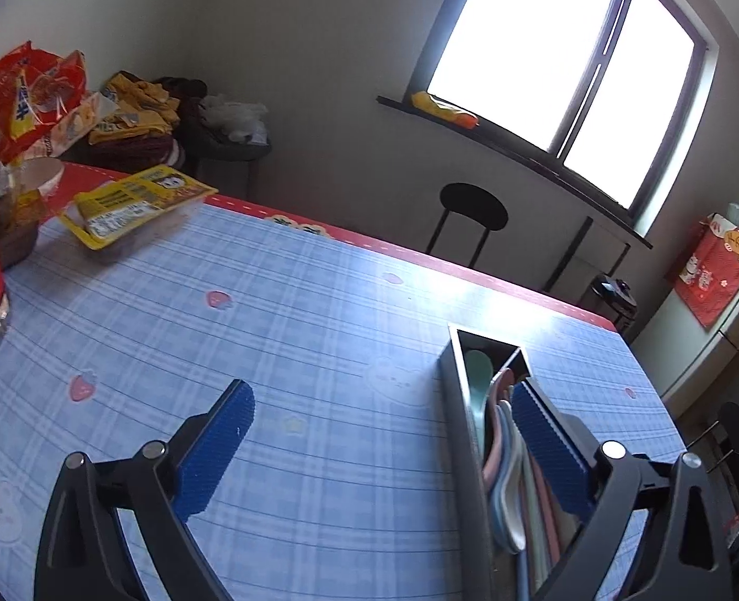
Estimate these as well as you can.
Of the yellow pack at <137, 204> and the spoons at <504, 493>, nearest the camera position is the spoons.
Of pixel <537, 221> and pixel <201, 492>, nearest the camera position is pixel <201, 492>.
Of pixel <241, 226> and pixel <501, 130>, nearest the camera position is pixel <241, 226>.
Of pixel <203, 95> and pixel <252, 212>, nearest the camera position is pixel <252, 212>.
The distance from the camera to pixel <315, 179> is 1.125 meters.
The actual distance between pixel <203, 95> and the yellow pack at <137, 204> is close to 0.856 meters.
